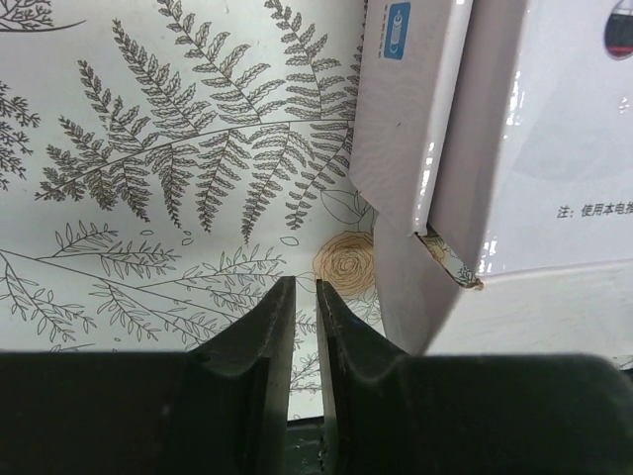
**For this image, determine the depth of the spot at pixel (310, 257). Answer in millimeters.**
191 millimeters

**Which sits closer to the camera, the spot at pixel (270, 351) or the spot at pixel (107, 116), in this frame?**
the spot at pixel (270, 351)

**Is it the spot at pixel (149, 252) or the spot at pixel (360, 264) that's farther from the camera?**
the spot at pixel (360, 264)

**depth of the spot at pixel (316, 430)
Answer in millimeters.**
261 millimeters

